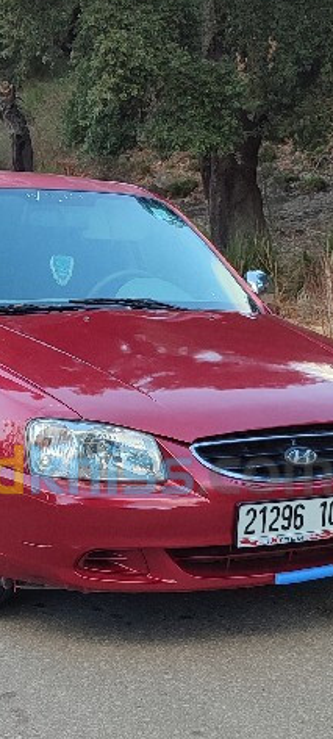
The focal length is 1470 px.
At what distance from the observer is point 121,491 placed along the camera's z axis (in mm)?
4639

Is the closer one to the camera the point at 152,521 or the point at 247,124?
the point at 152,521

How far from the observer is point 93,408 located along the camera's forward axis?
4.74m

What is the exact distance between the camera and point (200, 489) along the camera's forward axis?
464 centimetres

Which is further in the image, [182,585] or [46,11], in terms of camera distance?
[46,11]

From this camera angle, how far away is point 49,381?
4.89m

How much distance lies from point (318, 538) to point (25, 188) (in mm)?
2365

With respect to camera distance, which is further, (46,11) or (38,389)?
(46,11)

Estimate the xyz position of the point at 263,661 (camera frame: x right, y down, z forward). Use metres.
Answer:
(0.31, 0.94, 4.71)

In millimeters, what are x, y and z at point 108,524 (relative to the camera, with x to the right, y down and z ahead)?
(-182, 487, 4599)

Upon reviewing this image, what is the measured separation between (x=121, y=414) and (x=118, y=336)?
29.3 inches

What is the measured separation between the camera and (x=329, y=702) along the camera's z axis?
4.39 metres

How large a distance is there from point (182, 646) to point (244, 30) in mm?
16422

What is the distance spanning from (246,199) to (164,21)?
468cm

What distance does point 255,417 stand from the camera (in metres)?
4.80

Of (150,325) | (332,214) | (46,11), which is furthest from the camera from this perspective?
(332,214)

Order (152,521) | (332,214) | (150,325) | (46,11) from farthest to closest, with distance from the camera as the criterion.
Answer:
(332,214)
(46,11)
(150,325)
(152,521)

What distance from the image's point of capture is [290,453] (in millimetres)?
4800

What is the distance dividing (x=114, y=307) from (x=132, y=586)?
5.03 feet

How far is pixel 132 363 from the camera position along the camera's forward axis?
511cm

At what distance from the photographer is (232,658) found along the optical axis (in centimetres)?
474

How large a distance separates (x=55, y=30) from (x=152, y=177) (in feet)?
37.2

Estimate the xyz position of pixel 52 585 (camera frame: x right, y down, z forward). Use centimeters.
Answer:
(-37, 70, 476)
